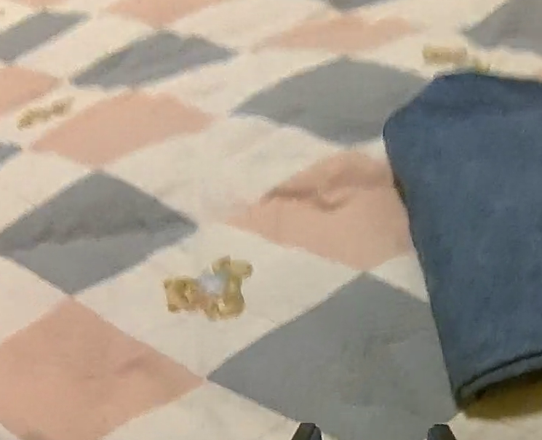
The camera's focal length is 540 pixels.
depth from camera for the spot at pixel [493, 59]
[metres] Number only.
0.548
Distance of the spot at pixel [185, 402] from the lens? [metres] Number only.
0.360
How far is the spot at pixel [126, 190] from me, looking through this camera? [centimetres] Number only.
49.3
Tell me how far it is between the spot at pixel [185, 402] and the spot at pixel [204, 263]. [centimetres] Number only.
11.5
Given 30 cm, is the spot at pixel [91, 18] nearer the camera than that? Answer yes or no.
no
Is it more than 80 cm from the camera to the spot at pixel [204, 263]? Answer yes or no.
no
